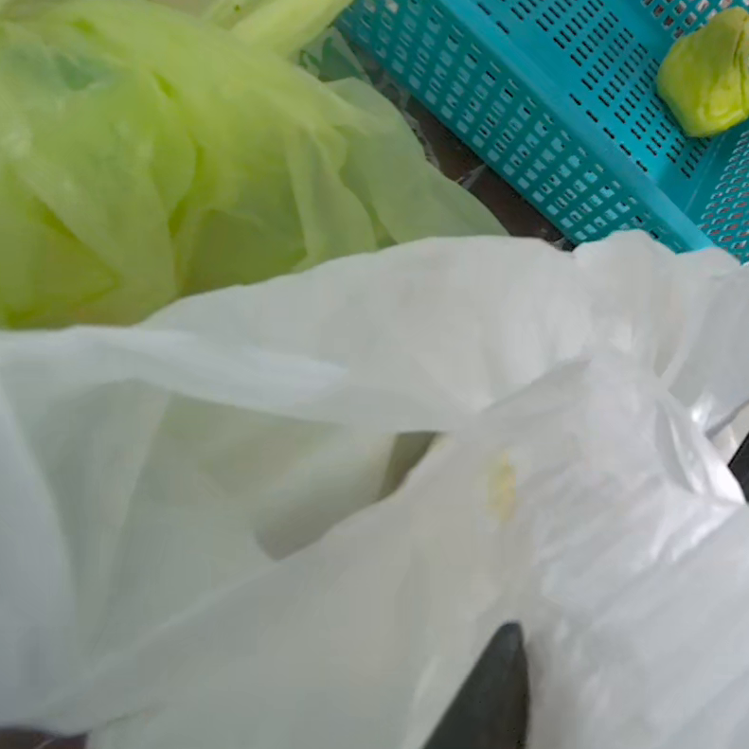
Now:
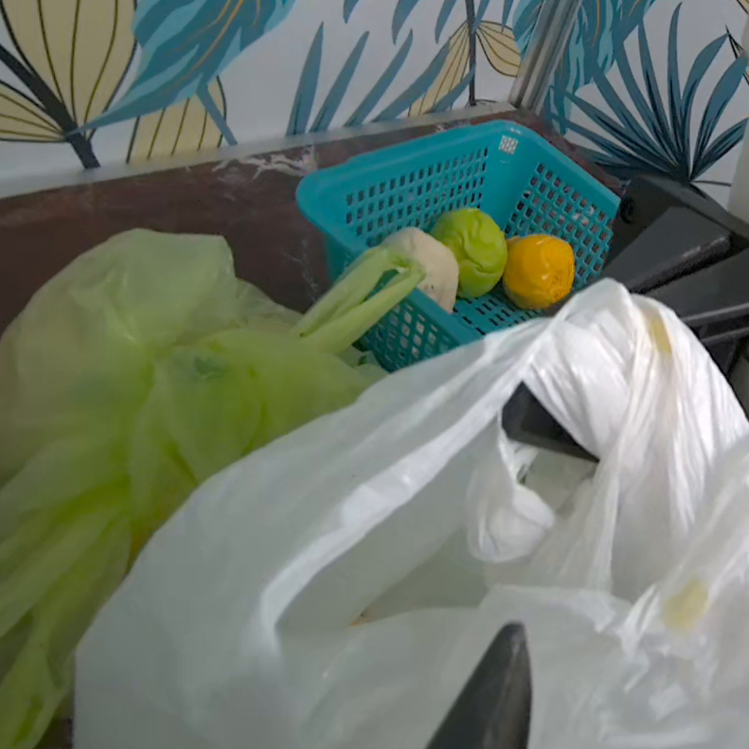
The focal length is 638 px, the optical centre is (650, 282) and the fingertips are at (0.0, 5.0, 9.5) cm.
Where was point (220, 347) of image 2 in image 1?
[98, 36]
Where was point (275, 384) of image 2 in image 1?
[210, 113]
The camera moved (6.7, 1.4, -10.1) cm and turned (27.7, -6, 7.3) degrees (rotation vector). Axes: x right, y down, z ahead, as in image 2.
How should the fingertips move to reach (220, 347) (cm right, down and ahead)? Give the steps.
Match in image 1: (98, 36)
Lens distortion: small, but non-square pixels can throw off triangulation
Depth by eye ≈ 26.8 cm
Right of the camera = (x − centre x) × depth / focal length = (220 − 650) × 26.8 / 638 = -18.1 cm
Down from the camera = (y − centre y) × depth / focal length = (347 − 282) × 26.8 / 638 = 2.7 cm
Offset = (right, down, depth) − fingertips = (-18.1, 2.7, 26.8) − (0.0, 5.0, 9.5) = (-18.1, -2.3, 17.3) cm
Between the fingers? no
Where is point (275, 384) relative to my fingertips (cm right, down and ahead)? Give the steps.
Match in image 1: (210, 113)
Lens distortion: small, but non-square pixels can throw off triangulation
Depth by eye ≈ 27.0 cm
Right of the camera ≈ -15.9 cm
Down from the camera ≈ 4.1 cm
Offset = (right, down, depth) − fingertips = (-15.9, 4.1, 27.0) − (0.0, 5.0, 9.5) = (-15.9, -0.9, 17.5) cm
Between the fingers? no
